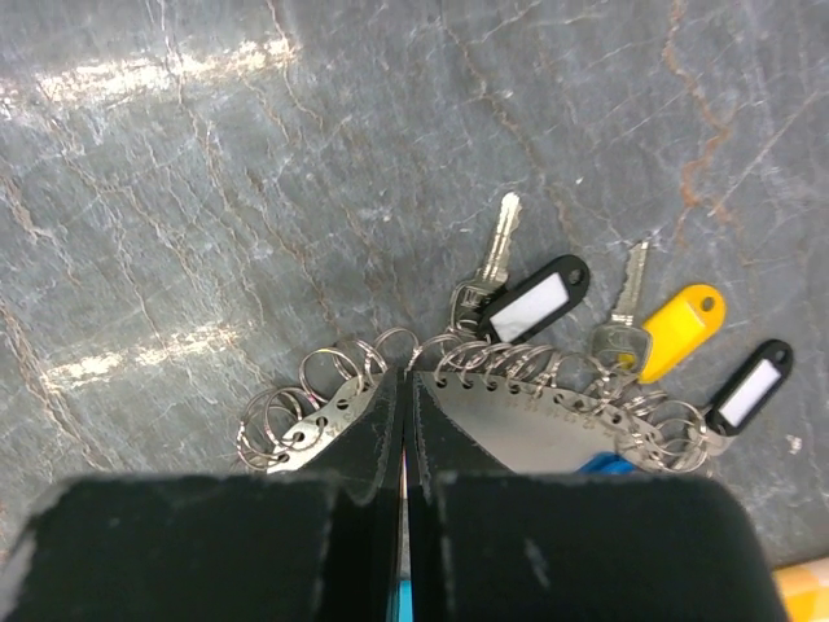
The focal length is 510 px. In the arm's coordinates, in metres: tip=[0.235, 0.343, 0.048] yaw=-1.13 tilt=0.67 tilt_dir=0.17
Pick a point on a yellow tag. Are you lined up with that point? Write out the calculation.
Yellow tag: at (680, 327)
Where the gripper would land, going straight down: (386, 350)
Error right in the picture ≈ 0.115 m
Error up in the picture ≈ 0.003 m
Picture right, in the arm's axes = (cos(yaw), sin(yaw)) = (cos(-1.13), sin(-1.13)) = (0.427, -0.904)
Picture up, in the arm's axes = (-sin(yaw), cos(yaw)) = (0.904, 0.427)
Move = error right × picture right + error up × picture up = 0.115 × (0.427, -0.904) + 0.003 × (0.904, 0.427) = (0.052, -0.103) m
Goal = tip + move = (0.235, 0.343) + (0.052, -0.103) = (0.287, 0.240) m
Distance to move = √(0.052² + (-0.103)²) = 0.115 m
Lined up (within 0.02 m)? 0.115 ≥ 0.02, so no
